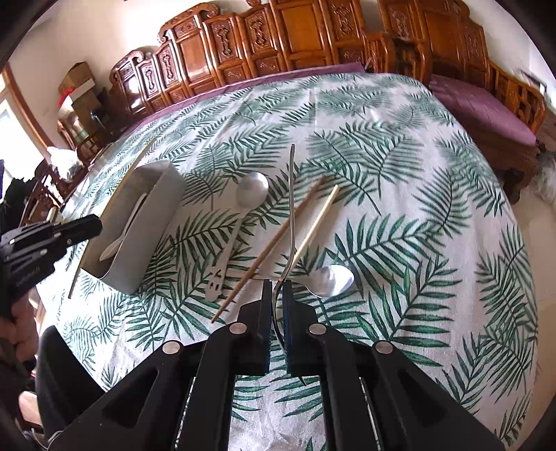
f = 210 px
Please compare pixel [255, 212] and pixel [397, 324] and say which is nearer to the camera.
pixel [397, 324]
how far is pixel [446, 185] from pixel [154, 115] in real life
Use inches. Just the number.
69.3
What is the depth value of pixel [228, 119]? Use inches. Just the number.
17.3
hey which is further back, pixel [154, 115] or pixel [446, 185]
pixel [154, 115]
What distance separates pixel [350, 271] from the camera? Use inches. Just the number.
7.0
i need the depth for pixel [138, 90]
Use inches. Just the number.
46.7
